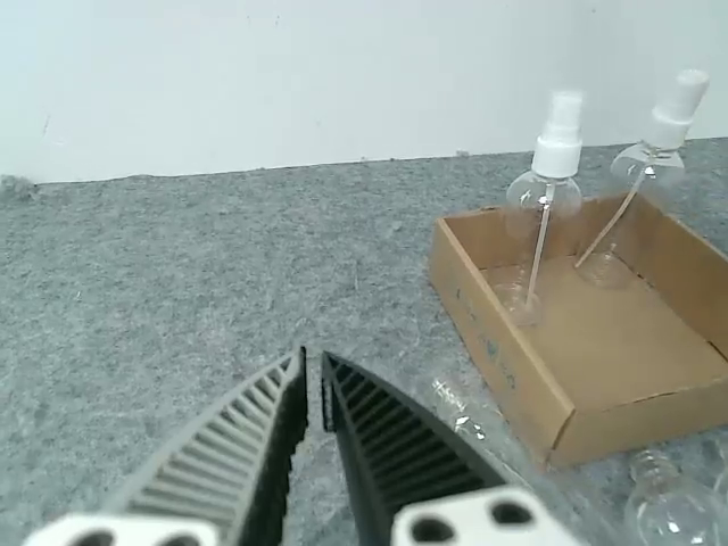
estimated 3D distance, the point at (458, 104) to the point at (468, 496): 44.9 cm
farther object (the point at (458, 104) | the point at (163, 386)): the point at (458, 104)
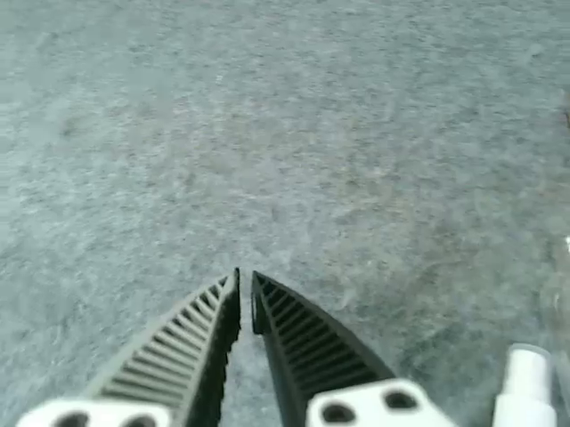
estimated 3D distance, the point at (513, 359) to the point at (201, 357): 14.8 cm
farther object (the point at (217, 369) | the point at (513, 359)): the point at (513, 359)
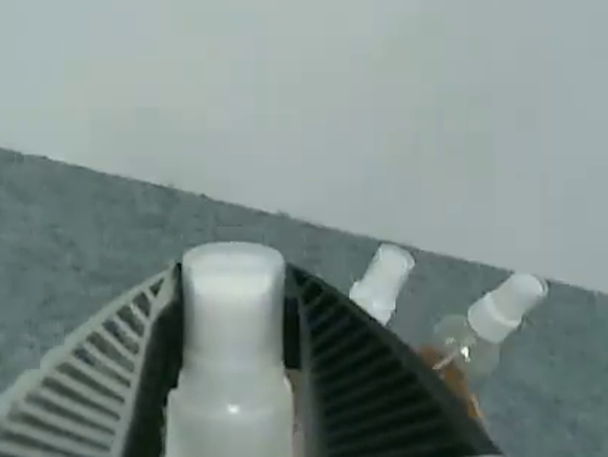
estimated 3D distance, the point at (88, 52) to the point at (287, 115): 15.0 cm
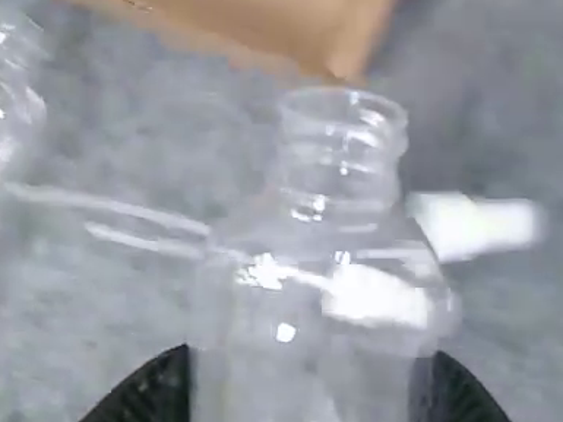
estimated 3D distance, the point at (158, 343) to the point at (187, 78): 9.0 cm
